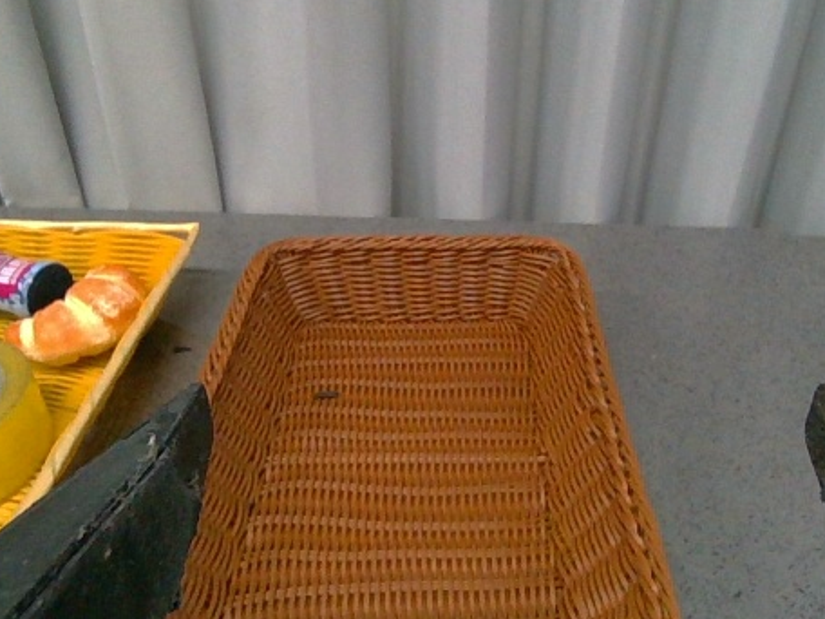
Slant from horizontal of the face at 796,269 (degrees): 0
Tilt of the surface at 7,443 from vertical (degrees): 0
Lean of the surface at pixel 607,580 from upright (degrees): 23
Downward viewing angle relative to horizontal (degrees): 35
